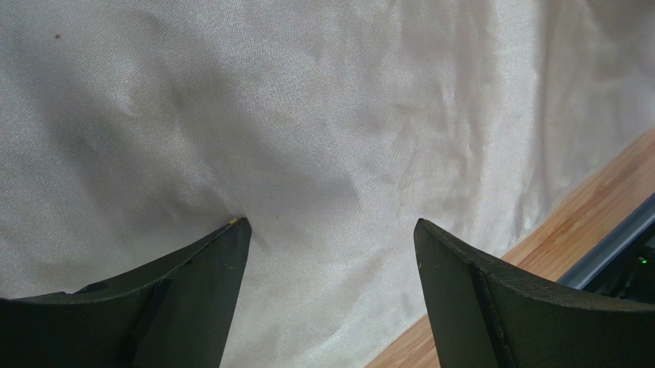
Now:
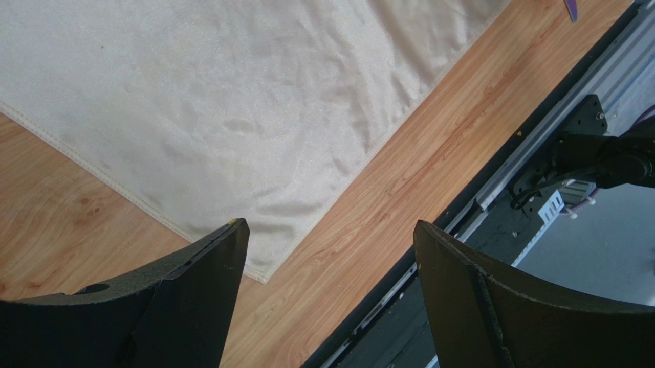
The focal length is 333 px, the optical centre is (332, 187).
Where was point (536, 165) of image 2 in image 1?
[606, 281]
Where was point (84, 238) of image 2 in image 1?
out of view
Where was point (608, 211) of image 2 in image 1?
hidden
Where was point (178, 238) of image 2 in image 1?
out of view
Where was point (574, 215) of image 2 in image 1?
hidden
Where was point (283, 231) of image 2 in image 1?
out of view
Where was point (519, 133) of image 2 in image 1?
[602, 241]
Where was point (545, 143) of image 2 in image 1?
[623, 257]
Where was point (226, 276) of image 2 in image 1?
on the gripper
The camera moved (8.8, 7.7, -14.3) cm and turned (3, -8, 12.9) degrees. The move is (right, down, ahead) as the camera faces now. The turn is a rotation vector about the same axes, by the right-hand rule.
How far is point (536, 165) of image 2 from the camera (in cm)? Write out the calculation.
Match in image 1: (606, 281)
Lens distortion: small
Without the rotation = (606, 281) rotated by (-3, 8, -12.9) degrees = (719, 235)
Shift in x = 719 − 536 = 183 px
Pixels from centre = 719 − 332 = 387 px
Depth = (focal length × move right − pixels from centre × move ahead) / shift = (333 × 8.8 − 387 × (-14.3)) / 183 = (2930.4 − (-5534.1)) / 183 = 8464.5 / 183 = 46.3 cm
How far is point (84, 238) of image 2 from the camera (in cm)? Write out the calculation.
Match in image 1: out of view, so can't triangulate
Estimated depth ≈ 27.3 cm
